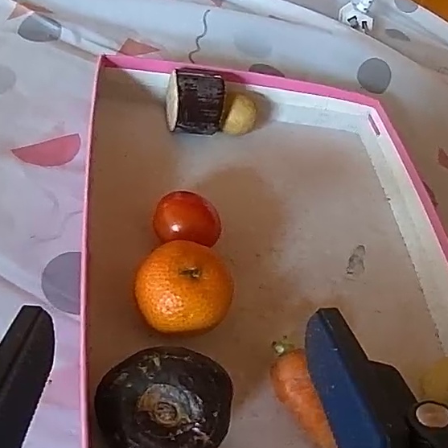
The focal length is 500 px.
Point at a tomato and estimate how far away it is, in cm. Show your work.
Pixel: (183, 217)
Opposite edges: (154, 213), (220, 221)
Span in the image = sqrt((220 - 154)**2 + (221 - 213)**2) = 66 px
True span ~ 3.0 cm
Distance from the camera = focal length * true span / span in the image = 500 * 3.0 / 66 = 22.7 cm
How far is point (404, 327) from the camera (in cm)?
23.0
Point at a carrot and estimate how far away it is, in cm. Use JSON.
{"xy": [291, 380], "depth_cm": 18.1}
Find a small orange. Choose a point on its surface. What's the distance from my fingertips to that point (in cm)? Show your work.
Where the fingertips would meet: at (176, 312), depth ~ 13.1 cm
Small orange: at (183, 289), depth ~ 18.0 cm
Ahead = object depth - fingertip depth = 18.0 - 13.1 = 4.9 cm
Right of the fingertips ~ 0.2 cm
Down from the fingertips ~ 0.4 cm
Distance = sqrt(ahead**2 + right**2 + down**2) = sqrt(4.9**2 + 0.2**2 + 0.4**2) = 4.9 cm
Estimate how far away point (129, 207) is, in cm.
24.1
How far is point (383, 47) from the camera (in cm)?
38.1
